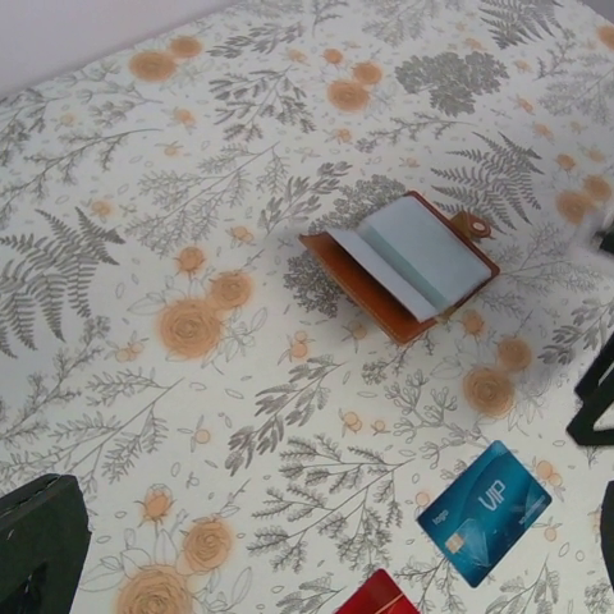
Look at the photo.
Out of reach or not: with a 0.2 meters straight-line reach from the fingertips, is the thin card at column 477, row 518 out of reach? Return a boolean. true
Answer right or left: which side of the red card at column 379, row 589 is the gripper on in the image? left
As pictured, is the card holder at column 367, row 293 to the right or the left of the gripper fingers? right
